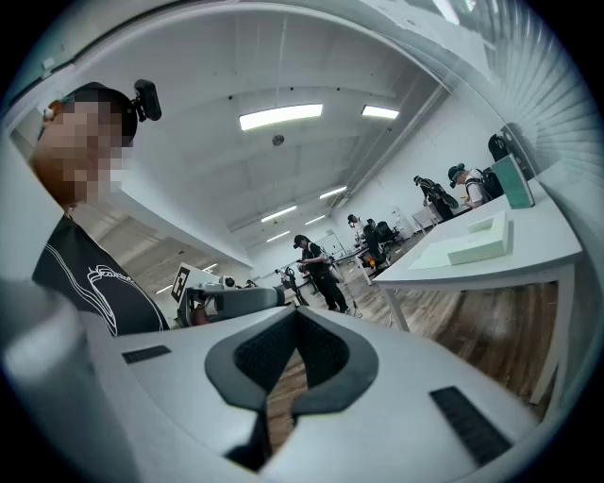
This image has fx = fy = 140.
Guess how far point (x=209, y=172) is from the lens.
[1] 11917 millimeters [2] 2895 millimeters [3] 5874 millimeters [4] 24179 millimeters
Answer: 2
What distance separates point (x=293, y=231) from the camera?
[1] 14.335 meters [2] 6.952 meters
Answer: 2
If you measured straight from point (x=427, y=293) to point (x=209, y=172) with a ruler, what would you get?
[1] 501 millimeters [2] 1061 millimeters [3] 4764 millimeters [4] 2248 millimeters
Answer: 3
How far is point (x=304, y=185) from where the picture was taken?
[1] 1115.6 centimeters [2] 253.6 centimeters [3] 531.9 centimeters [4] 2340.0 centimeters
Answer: 3
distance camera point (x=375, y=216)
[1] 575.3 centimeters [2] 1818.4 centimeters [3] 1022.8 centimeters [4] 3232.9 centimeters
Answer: 1
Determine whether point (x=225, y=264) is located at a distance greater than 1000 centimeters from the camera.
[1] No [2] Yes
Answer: 1
